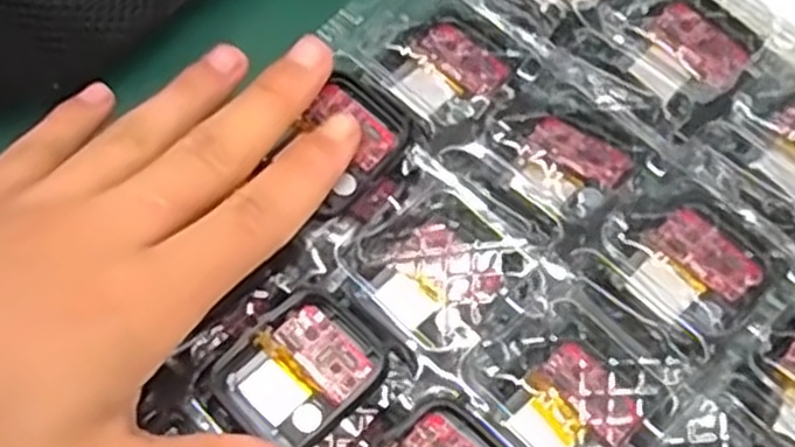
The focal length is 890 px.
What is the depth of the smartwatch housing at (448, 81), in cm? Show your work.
Endpoints: (399, 100), (498, 37)
Actual size ≈ 3.8 cm
Size in pixels = √((498 - 399)² + (100 - 37)²) = 117 px
Distance = focal length · actual size / size in pixels = 890 · 3.8 / 117 = 28.9 cm
